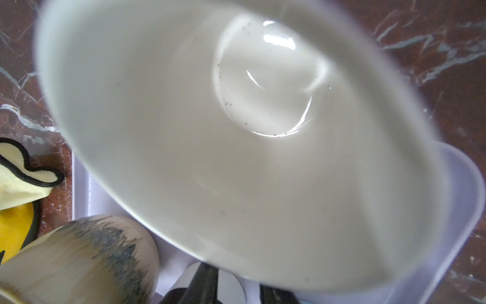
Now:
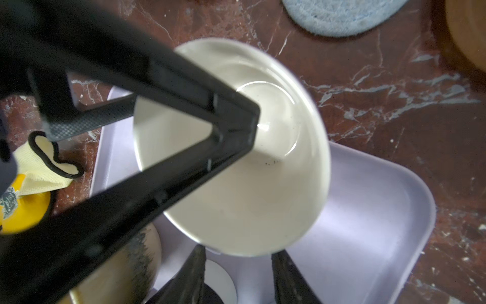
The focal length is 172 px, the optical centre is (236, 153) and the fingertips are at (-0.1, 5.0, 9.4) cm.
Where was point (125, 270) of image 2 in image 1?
[113, 293]
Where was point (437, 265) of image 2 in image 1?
[476, 254]
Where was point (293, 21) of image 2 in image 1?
out of view
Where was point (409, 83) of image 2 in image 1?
[453, 29]
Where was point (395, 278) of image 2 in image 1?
[428, 274]
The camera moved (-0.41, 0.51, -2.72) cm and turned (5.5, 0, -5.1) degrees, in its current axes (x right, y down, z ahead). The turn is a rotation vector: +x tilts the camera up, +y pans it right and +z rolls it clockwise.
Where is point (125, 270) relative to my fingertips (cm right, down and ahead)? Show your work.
Same point in image 1: (113, 293)
Lens distortion: small
With the camera's turn undone = (113, 293) rotated by (-5.5, 0, 5.1) degrees = (89, 310)
Parallax in y = 310 - 270 = 40 px
Pixels from centre = 310 - 153 = 157 px
Depth = (focal length × move down - pixels from centre × move ahead) / parallax = (172 × 0.51 - 157 × (-2.72)) / 40 = (87.72 - (-427.04)) / 40 = 514.76 / 40 = 12.9 cm
Right of the camera ≈ -8.3 cm
Down from the camera ≈ 8.3 cm
Offset = (right, down, depth) - fingertips = (-8.3, 8.3, 12.9) - (-0.1, 5.0, 9.4) = (-8.2, 3.3, 3.5) cm
Between the fingers? no
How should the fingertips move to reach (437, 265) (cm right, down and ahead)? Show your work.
Same point in image 1: (476, 254)
Lens distortion: small
With the camera's turn undone = (476, 254) rotated by (-5.5, 0, 5.1) degrees = (482, 301)
Parallax in x = 482 - 437 = 45 px
Pixels from centre = 482 - 236 = 246 px
Depth = (focal length × move right - pixels from centre × move ahead) / parallax = (172 × (-0.41) - 246 × (-2.72)) / 45 = (-70.52 - (-669.12)) / 45 = 598.6 / 45 = 13.3 cm
Right of the camera ≈ 15.6 cm
Down from the camera ≈ 8.1 cm
Offset = (right, down, depth) - fingertips = (15.6, 8.1, 13.3) - (-0.1, 5.0, 9.4) = (15.7, 3.1, 3.9) cm
Between the fingers? no
